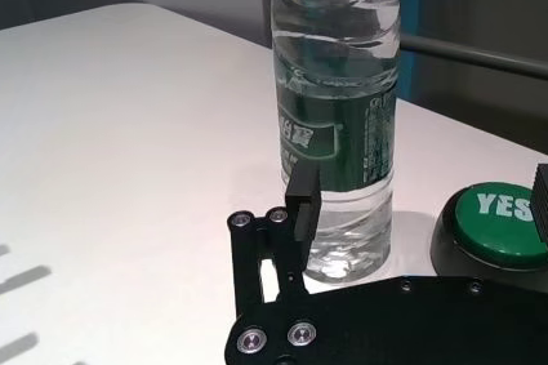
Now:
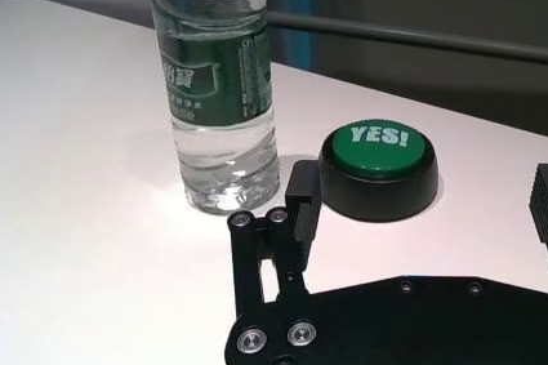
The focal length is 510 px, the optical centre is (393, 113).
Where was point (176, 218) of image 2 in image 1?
hidden
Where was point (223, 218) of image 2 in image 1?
[327, 283]
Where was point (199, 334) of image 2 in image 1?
out of view
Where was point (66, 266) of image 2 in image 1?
[161, 322]
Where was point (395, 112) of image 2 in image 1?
[513, 169]
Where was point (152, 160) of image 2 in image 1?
[255, 200]
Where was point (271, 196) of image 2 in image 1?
[380, 264]
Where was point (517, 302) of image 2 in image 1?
on the gripper
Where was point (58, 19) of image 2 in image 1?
[175, 31]
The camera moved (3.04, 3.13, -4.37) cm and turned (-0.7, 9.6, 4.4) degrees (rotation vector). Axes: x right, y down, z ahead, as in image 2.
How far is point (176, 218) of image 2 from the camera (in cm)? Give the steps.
Match in image 1: hidden, so can't triangulate
Depth: about 32.7 cm
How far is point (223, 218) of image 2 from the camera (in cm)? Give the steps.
Match in image 1: (327, 283)
Lens distortion: small
With the camera's turn undone = (327, 283) rotated by (0.7, -9.6, -4.4) degrees = (252, 290)
Disparity in y = 290 - 218 = 72 px
Pixels from centre = 290 - 113 = 177 px
Depth = (focal length * move down - pixels from centre * move ahead) / disparity = (510 * 3.13 - 177 * (-4.37)) / 72 = (1596.3 - (-773.49)) / 72 = 2369.79 / 72 = 32.9 cm
